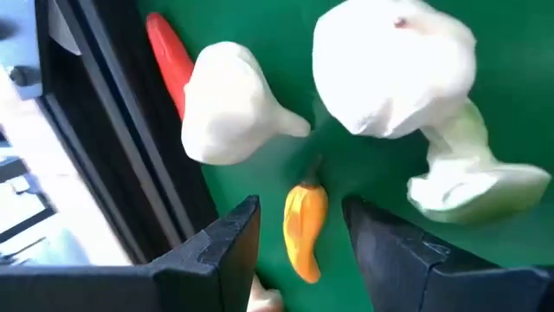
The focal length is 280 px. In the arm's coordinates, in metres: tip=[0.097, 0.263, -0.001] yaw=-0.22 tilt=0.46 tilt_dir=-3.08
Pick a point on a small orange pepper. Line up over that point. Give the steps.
Small orange pepper: at (303, 232)
Going straight down, the gripper lands at: (305, 207)
Error right in the image ≈ 0.000 m
Error up in the image ≈ -0.009 m
Image right, in the arm's axes = (cos(yaw), sin(yaw)) = (cos(-0.22), sin(-0.22)) = (0.976, -0.218)
Image up, in the arm's axes = (-sin(yaw), cos(yaw)) = (0.218, 0.976)
Move = error right × image right + error up × image up = 0.000 × (0.976, -0.218) + (-0.009) × (0.218, 0.976) = (-0.002, -0.009) m
Target = tip + move = (0.097, 0.263) + (-0.002, -0.009) = (0.095, 0.254) m
Distance to move = √((-0.002)² + (-0.009)²) = 0.009 m
Already lined up (within 0.02 m)? 0.009 < 0.02, so yes
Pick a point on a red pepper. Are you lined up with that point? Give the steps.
Red pepper: at (169, 61)
Going straight down, the gripper lands at: (305, 207)
Error right in the image ≈ -0.054 m
Error up in the image ≈ 0.053 m
Image right, in the arm's axes = (cos(yaw), sin(yaw)) = (cos(-0.22), sin(-0.22)) = (0.976, -0.218)
Image up, in the arm's axes = (-sin(yaw), cos(yaw)) = (0.218, 0.976)
Move = error right × image right + error up × image up = -0.054 × (0.976, -0.218) + 0.053 × (0.218, 0.976) = (-0.041, 0.064) m
Target = tip + move = (0.097, 0.263) + (-0.041, 0.064) = (0.056, 0.327) m
Distance to move = √((-0.041)² + 0.064²) = 0.076 m
Lined up (within 0.02 m)? 0.076 ≥ 0.02, so no
